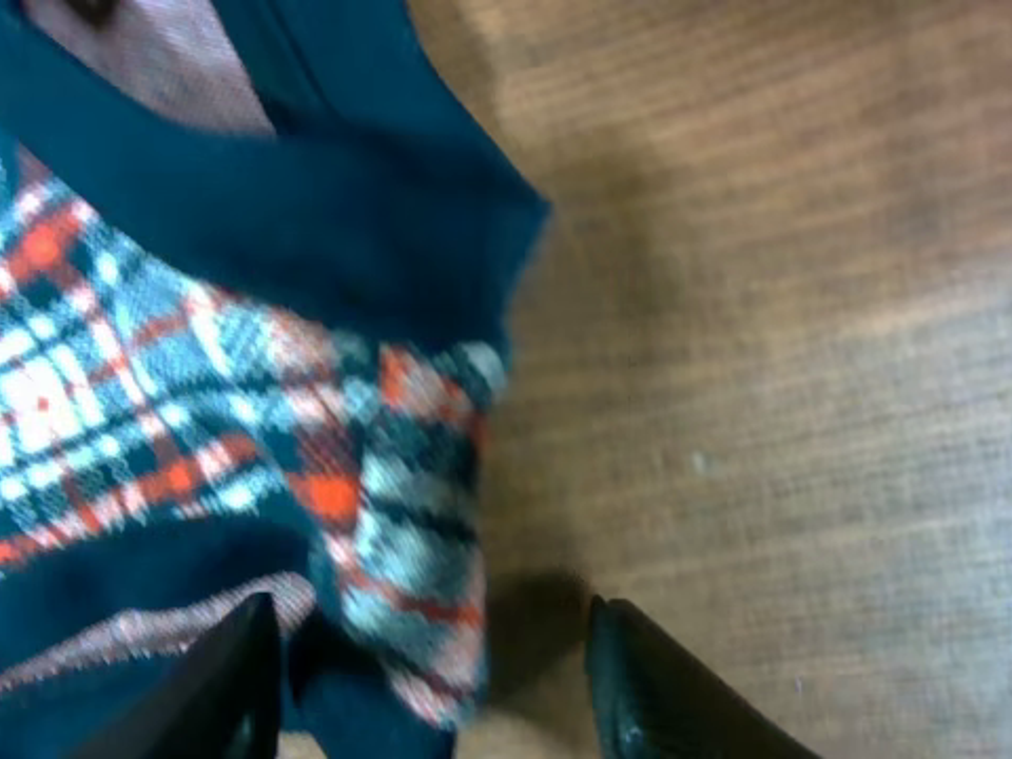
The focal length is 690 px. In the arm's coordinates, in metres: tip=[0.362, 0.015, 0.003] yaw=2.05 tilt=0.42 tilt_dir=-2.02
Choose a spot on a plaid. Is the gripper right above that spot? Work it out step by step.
Plaid: at (47, 397)
Going straight down, the gripper lands at: (449, 628)
Offset right in the image ≈ -0.067 m
Offset up in the image ≈ 0.030 m
Image right, in the arm's axes = (cos(yaw), sin(yaw)) = (cos(2.05), sin(2.05)) = (-0.461, 0.887)
Image up, in the arm's axes = (-sin(yaw), cos(yaw)) = (-0.887, -0.461)
Move = offset right × image right + offset up × image up = -0.067 × (-0.461, 0.887) + 0.030 × (-0.887, -0.461) = (0.004, -0.073) m
Target = tip + move = (0.362, 0.015) + (0.004, -0.073) = (0.366, -0.058) m
Distance to move = √(0.004² + (-0.073)²) = 0.073 m
Lined up (within 0.02 m)? 0.073 ≥ 0.02, so no
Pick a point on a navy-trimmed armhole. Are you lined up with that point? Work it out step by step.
Navy-trimmed armhole: at (361, 218)
Going straight down, the gripper lands at: (449, 628)
Offset right in the image ≈ -0.009 m
Offset up in the image ≈ 0.054 m
Image right, in the arm's axes = (cos(yaw), sin(yaw)) = (cos(2.05), sin(2.05)) = (-0.461, 0.887)
Image up, in the arm's axes = (-sin(yaw), cos(yaw)) = (-0.887, -0.461)
Move = offset right × image right + offset up × image up = -0.009 × (-0.461, 0.887) + 0.054 × (-0.887, -0.461) = (-0.044, -0.033) m
Target = tip + move = (0.362, 0.015) + (-0.044, -0.033) = (0.318, -0.018) m
Distance to move = √((-0.044)² + (-0.033)²) = 0.055 m
Lined up (within 0.02 m)? 0.055 ≥ 0.02, so no
